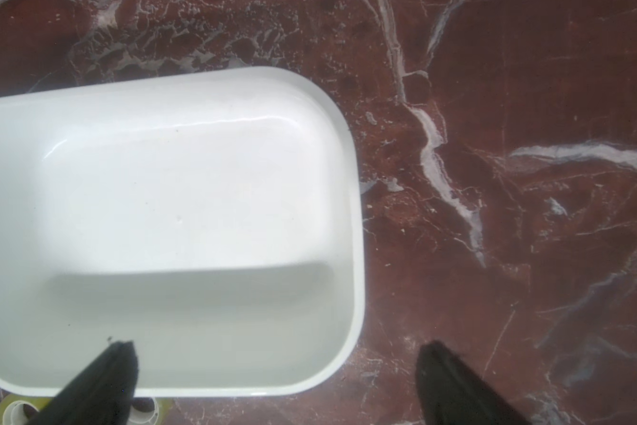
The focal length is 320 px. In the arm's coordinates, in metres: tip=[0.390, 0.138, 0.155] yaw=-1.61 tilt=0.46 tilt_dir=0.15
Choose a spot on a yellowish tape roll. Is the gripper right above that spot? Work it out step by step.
Yellowish tape roll: at (13, 410)
Going straight down, the gripper lands at: (293, 248)
Error right in the picture ~ -0.222 m
Error up in the picture ~ -0.127 m
Picture right, in the arm's axes = (cos(yaw), sin(yaw)) = (cos(-1.61), sin(-1.61)) = (-0.039, -0.999)
Picture up, in the arm's axes = (-sin(yaw), cos(yaw)) = (0.999, -0.039)
Move = error right * picture right + error up * picture up = -0.222 * (-0.039, -0.999) + (-0.127) * (0.999, -0.039) = (-0.118, 0.227) m
New position = tip + move = (0.390, 0.138) + (-0.118, 0.227) = (0.272, 0.365) m
Length of the move = sqrt((-0.118)**2 + 0.227**2) = 0.256 m
Lined up (within 0.02 m)? 0.256 >= 0.02, so no
